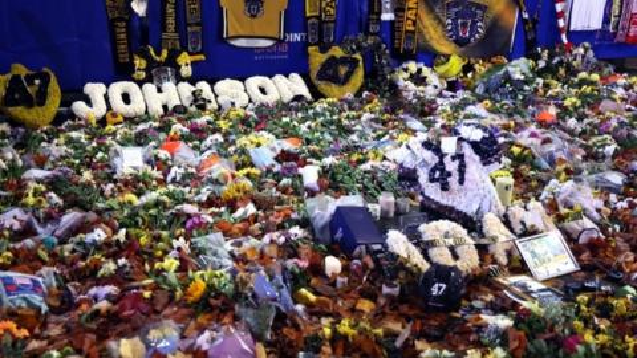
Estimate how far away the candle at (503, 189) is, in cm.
426.2
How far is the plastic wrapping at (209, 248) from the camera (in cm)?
356.1
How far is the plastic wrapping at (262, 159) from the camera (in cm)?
523.4
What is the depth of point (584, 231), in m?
3.988
